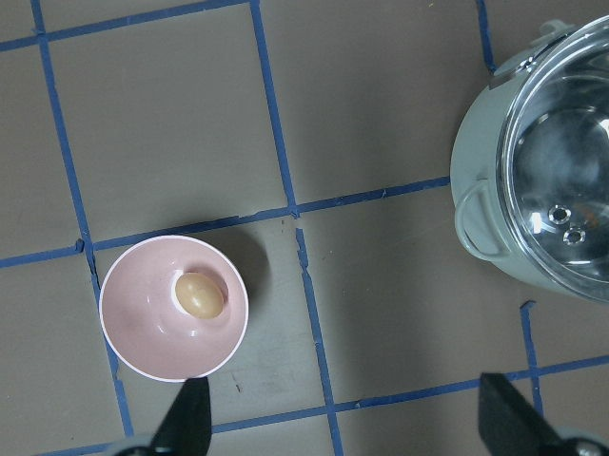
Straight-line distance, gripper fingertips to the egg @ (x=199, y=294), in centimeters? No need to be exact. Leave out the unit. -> 34
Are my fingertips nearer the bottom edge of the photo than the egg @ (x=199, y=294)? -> yes
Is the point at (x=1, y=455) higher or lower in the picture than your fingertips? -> lower
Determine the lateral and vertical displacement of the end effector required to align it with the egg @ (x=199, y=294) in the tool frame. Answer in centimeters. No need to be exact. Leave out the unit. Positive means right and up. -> -13, -4
